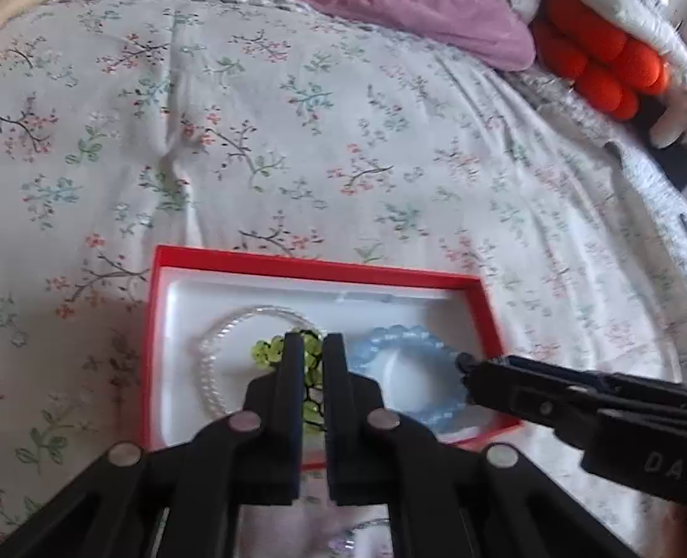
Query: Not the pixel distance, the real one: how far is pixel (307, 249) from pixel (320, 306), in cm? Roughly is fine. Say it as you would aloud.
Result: Six centimetres.
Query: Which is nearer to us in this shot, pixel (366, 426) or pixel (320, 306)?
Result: Pixel (366, 426).
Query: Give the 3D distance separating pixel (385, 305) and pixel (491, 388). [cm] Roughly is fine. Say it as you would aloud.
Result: Eight centimetres.
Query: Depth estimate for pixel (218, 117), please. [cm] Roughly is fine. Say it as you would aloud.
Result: Twenty-six centimetres.
